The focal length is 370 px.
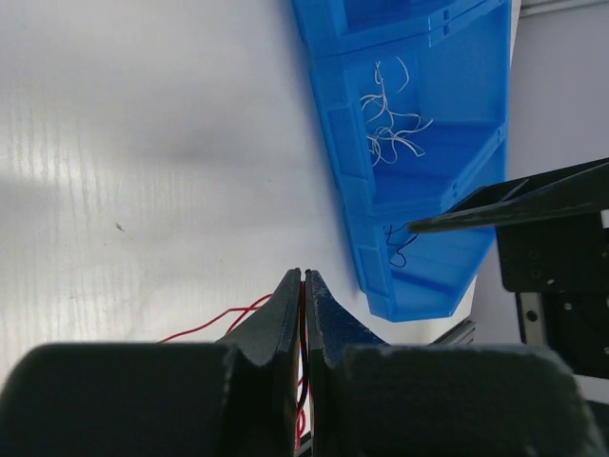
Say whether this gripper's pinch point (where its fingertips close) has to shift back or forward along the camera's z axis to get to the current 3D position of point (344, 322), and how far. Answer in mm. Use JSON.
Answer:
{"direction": "back", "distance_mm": 59}

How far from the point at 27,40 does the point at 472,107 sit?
1.488 feet

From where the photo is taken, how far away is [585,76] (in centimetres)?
74.7

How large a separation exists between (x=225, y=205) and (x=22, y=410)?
279mm

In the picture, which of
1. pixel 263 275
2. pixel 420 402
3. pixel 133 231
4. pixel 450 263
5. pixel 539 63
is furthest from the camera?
pixel 539 63

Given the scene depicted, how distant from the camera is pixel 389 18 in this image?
30.7 centimetres

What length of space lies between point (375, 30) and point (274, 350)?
278 millimetres

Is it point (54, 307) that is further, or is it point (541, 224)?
point (54, 307)

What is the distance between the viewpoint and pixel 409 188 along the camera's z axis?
0.373 metres

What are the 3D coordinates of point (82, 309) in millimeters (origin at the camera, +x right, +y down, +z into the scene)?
(-143, 48, 235)

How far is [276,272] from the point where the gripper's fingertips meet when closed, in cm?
21.5

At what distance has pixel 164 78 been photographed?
9.71 inches

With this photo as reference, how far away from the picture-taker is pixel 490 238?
1.691ft

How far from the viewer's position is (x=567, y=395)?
0.031 m

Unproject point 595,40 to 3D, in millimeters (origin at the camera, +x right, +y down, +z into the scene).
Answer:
(572, -384, 734)

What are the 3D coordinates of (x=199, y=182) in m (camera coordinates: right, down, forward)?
(-0.081, -0.039, 0.280)

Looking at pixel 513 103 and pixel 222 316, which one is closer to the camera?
pixel 222 316

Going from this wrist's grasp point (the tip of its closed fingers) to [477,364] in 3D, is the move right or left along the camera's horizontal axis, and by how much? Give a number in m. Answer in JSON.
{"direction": "right", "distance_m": 0.016}

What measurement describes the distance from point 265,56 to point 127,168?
0.481 ft

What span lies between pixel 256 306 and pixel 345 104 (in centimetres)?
19.7

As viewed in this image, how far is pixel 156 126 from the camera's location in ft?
0.815

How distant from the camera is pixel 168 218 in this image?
268mm

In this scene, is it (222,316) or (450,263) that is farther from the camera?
(450,263)

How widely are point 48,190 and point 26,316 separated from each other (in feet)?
0.241

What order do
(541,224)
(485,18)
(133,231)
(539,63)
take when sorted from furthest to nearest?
(539,63)
(485,18)
(133,231)
(541,224)

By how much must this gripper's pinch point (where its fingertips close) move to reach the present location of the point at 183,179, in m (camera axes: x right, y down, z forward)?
(-0.088, -0.057, 0.121)

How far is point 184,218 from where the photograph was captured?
277mm
